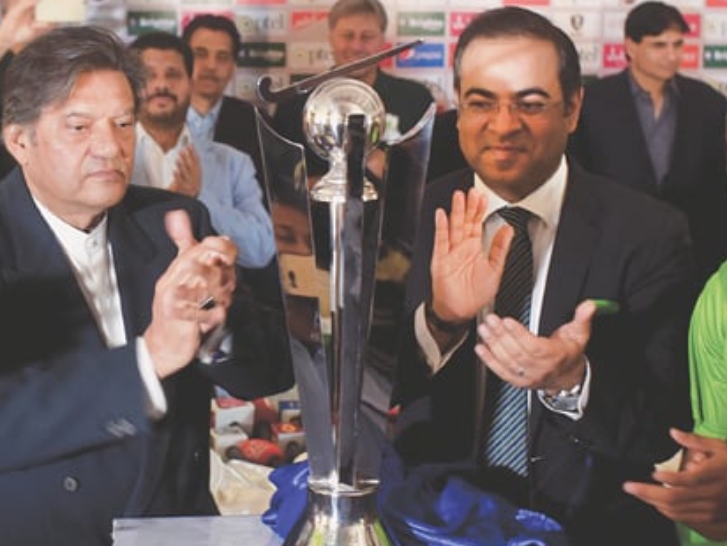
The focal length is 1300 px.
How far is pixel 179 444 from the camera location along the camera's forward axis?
1935 mm

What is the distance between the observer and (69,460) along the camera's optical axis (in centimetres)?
186

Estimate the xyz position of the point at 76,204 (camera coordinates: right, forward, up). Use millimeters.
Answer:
(-432, 1935, 104)

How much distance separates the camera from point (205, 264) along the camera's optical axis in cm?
164

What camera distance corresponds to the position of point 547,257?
2054 mm

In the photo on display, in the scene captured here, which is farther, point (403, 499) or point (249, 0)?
point (249, 0)

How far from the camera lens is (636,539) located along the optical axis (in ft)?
6.66

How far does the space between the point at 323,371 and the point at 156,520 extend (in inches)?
15.6

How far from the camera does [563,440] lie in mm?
1948

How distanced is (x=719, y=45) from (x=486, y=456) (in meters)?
3.81

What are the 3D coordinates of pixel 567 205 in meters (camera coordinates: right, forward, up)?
(0.32, 2.07, 0.11)

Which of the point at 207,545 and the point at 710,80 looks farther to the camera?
the point at 710,80

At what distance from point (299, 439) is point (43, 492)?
1.87 meters

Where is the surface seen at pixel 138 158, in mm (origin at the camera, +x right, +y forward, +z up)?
(-782, 4473, 399)

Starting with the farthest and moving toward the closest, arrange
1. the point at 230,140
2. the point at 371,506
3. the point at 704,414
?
the point at 230,140, the point at 704,414, the point at 371,506

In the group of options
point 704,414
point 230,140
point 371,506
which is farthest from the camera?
point 230,140

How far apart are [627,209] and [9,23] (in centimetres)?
304

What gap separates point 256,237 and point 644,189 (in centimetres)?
144

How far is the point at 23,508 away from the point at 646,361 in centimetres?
96

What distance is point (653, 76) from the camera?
16.4 feet

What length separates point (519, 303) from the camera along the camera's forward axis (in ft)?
6.76

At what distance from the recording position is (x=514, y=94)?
2.12 m
